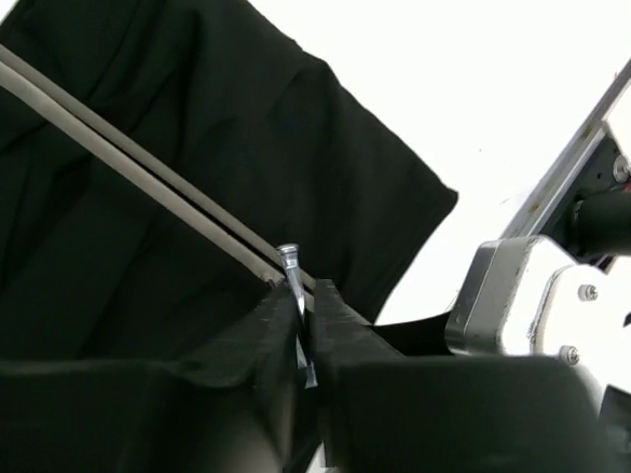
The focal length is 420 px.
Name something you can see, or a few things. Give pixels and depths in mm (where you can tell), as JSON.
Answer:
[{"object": "grey-beige hanger", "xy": [123, 154]}, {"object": "trousers", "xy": [188, 116], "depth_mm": 241}]

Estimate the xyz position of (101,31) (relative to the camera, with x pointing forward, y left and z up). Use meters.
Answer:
(0.223, 0.113, 0.108)

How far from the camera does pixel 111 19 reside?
22.5 centimetres

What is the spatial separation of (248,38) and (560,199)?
33.1 cm

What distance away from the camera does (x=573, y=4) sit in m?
0.42

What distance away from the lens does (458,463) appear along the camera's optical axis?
2.9cm

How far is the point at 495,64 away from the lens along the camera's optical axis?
1.204ft

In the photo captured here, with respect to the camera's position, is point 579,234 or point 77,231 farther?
point 579,234

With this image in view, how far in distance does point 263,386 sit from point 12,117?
0.22 meters

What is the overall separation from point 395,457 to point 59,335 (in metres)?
0.23

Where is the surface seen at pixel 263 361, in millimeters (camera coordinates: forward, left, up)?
(75, 9, -22)

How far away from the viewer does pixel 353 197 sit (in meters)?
0.29

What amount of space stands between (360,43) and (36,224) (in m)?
0.23

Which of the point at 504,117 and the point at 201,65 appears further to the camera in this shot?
the point at 504,117

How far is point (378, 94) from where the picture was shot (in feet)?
1.02

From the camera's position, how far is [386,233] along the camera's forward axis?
300 mm

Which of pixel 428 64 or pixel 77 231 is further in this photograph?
pixel 428 64

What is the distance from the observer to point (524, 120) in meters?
0.39
